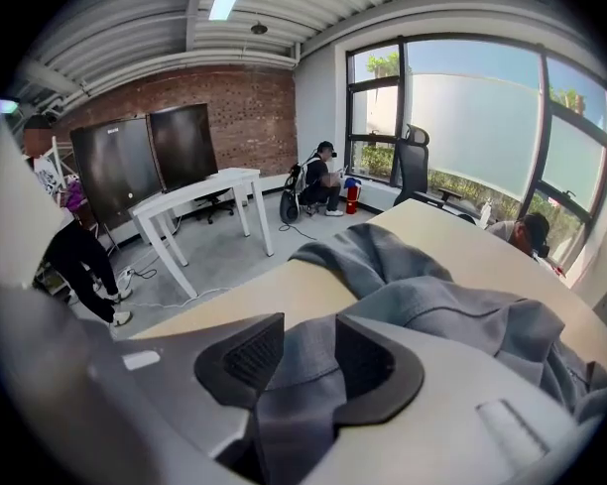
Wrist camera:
Q: the depth at the surface at (379, 138)?
A: 1.73 metres
Q: At what distance from the camera does the black office chair at (416, 162) appear?
A: 0.98 metres
Q: The surface at (283, 154) closer than the white table at (197, 192)?
A: No
Q: Could you check which is nearer to the camera, the surface at (254, 159) or the surface at (191, 167)?
A: The surface at (191, 167)
Q: How far from the white table at (197, 192) is the black office chair at (416, 162)?
A: 1.62 metres
Q: Give the depth of the surface at (214, 202) relative to the camera.
A: 2.15 metres
Q: For the surface at (434, 256) and the surface at (203, 241), whose distance to the camera is larger?
A: The surface at (203, 241)
